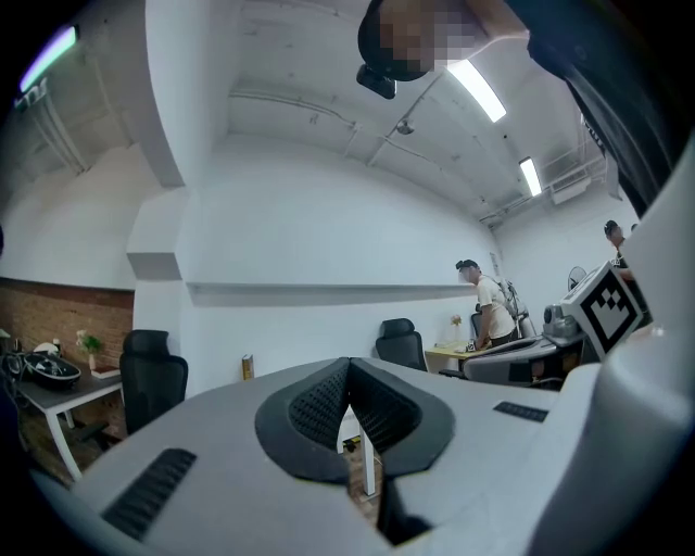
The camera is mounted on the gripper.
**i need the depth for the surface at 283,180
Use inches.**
Around 49.4 in.

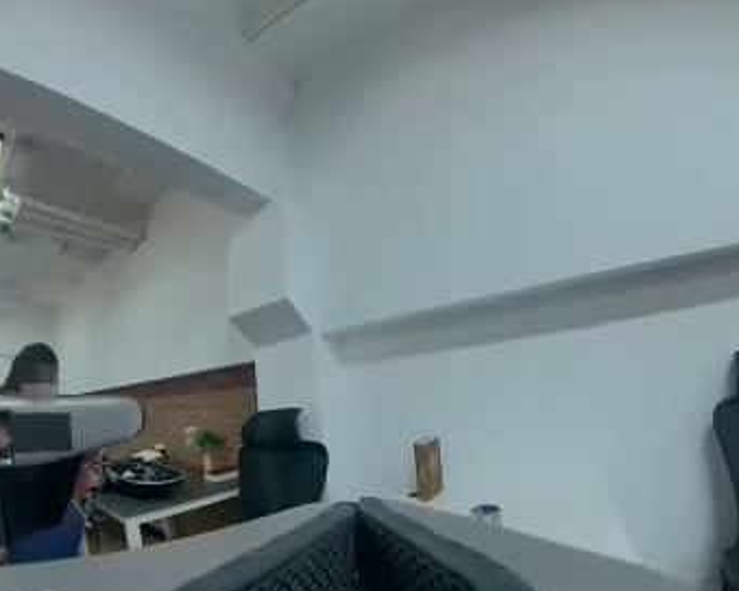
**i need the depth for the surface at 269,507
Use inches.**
Around 43.8 in.

